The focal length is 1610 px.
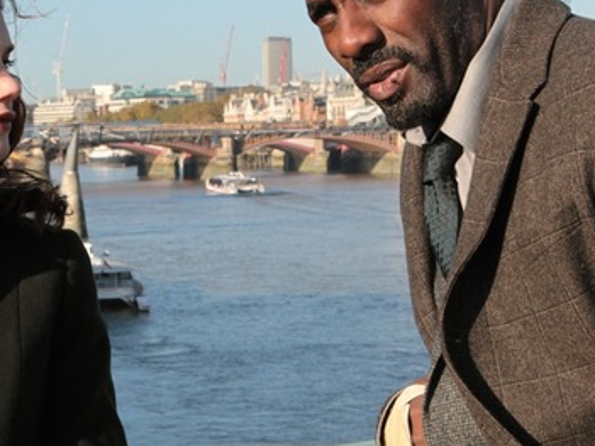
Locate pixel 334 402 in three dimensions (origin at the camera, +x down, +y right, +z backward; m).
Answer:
(1.75, 0.36, -15.79)

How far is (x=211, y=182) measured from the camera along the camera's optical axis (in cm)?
5611

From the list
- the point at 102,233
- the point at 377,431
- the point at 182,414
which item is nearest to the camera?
the point at 377,431

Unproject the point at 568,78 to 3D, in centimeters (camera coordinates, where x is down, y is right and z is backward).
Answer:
(-9, 18, -107)

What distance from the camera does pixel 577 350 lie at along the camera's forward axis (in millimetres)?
1055

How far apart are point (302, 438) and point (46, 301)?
1280cm

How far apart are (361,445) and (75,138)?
38.6 m

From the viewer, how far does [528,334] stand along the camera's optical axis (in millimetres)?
1076

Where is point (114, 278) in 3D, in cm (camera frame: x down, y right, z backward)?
(82, -269, -2367)

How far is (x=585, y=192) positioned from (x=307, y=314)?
71.0 ft

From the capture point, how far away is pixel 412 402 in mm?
1188

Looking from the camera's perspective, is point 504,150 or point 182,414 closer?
point 504,150

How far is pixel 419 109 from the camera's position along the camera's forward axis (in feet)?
3.82

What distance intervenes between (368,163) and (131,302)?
42247mm

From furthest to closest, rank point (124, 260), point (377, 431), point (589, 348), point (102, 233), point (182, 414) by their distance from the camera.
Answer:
point (102, 233) → point (124, 260) → point (182, 414) → point (377, 431) → point (589, 348)

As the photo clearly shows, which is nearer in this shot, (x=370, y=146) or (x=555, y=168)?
(x=555, y=168)

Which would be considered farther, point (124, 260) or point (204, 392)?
point (124, 260)

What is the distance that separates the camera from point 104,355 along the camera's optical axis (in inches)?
53.5

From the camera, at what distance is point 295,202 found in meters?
47.3

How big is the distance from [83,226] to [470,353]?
2995 centimetres

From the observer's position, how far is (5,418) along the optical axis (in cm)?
127

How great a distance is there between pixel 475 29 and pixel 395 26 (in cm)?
6

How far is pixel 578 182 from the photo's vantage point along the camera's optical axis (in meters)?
1.04
